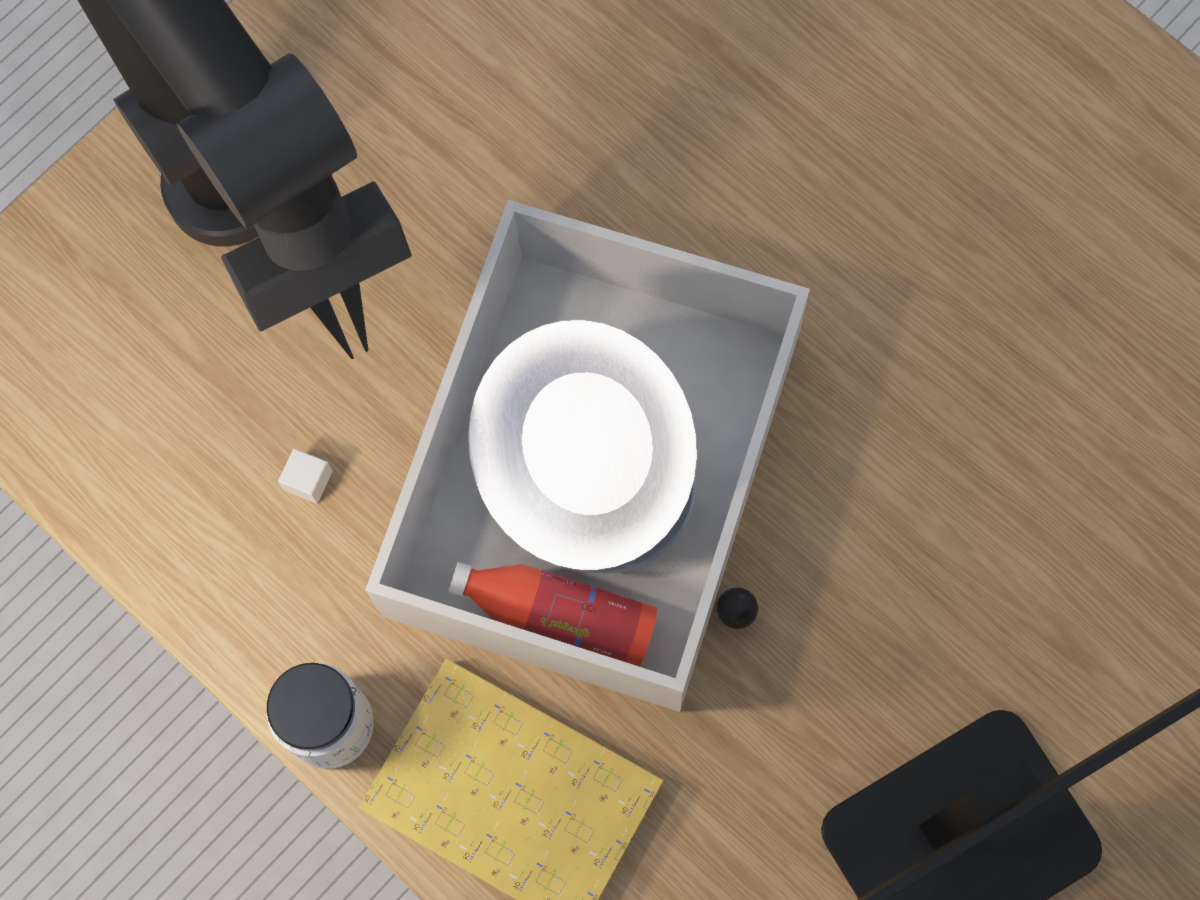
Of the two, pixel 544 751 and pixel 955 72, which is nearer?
pixel 544 751

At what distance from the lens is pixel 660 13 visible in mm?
2042

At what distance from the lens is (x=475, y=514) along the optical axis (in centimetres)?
189.1

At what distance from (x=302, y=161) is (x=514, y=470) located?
0.449m

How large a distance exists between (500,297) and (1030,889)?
0.753 meters

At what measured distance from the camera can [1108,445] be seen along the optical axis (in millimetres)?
1901

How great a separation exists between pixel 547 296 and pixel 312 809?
1043 mm

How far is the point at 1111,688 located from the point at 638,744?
1.477 feet

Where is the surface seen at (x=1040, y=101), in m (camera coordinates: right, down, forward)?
(0.455, -0.360, 2.005)

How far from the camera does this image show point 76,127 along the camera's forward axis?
298.6cm

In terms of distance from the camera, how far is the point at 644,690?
1782mm

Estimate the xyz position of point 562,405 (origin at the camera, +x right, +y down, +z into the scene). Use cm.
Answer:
(-3.5, -4.1, 180.6)

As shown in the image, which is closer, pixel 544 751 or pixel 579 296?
pixel 544 751

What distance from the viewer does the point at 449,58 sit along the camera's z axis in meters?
2.032

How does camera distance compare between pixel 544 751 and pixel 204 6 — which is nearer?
pixel 204 6

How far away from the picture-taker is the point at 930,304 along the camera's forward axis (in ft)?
6.383

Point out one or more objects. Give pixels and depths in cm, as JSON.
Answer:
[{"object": "bottle", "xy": [560, 609], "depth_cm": 178.5}, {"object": "block", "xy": [305, 476], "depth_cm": 187.1}]

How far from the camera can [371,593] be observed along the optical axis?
1.758 m
